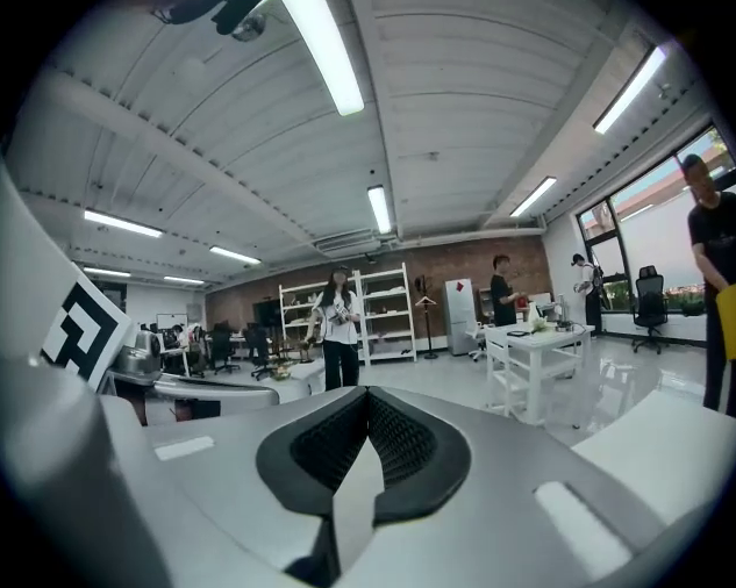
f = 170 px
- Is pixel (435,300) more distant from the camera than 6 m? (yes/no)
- no
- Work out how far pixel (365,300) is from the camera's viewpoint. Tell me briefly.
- The depth is 3.98 m.
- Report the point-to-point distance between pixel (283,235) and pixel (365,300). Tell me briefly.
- That's roughly 2.26 m.
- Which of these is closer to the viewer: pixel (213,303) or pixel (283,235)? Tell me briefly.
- Pixel (283,235) is nearer the lens.
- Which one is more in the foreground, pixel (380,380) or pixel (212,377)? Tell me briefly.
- Should be pixel (380,380).
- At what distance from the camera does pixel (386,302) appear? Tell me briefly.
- The depth is 4.03 m.
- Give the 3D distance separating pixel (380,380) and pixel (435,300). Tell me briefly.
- Looks like 2.21 m.
